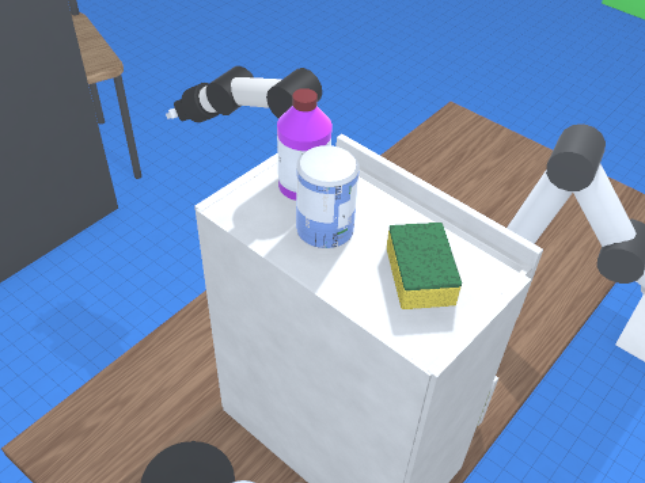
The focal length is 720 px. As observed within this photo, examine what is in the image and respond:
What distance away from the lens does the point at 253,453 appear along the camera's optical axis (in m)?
1.241

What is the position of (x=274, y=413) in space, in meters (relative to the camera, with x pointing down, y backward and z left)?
(0.274, -1.140, 0.076)

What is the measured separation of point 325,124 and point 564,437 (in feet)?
4.731

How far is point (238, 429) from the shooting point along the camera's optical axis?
1.274 metres

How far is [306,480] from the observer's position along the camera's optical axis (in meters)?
1.208

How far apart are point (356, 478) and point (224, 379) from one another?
291mm

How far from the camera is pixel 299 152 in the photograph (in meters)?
0.912

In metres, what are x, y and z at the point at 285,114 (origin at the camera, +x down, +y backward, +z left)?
(-0.158, -0.913, 0.045)

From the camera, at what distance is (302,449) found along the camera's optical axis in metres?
1.145

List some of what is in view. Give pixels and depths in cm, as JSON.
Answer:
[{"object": "can", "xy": [326, 196], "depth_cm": 84.1}, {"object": "sponge", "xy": [422, 266], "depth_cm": 83.7}]

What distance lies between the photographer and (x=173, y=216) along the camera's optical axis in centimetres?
255.8

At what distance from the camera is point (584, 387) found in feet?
6.891

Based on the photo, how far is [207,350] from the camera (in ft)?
4.571
